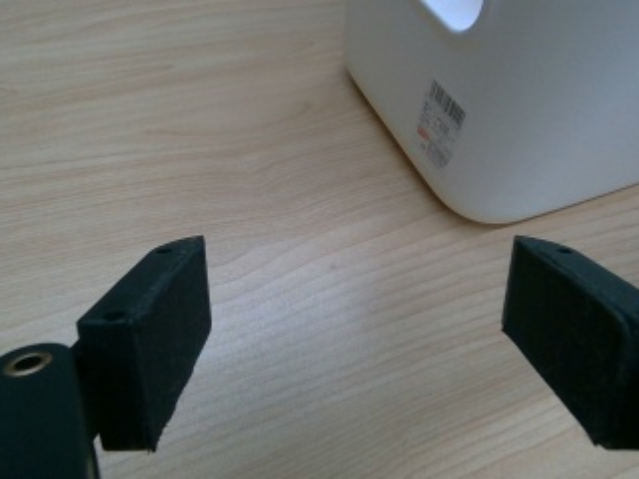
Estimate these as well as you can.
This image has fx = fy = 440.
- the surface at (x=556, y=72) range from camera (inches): 5.7
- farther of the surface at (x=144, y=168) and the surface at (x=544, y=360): surface at (x=144, y=168)
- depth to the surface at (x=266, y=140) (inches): 9.8
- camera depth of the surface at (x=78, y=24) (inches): 11.7
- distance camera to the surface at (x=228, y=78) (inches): 10.9
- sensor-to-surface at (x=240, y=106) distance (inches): 10.4
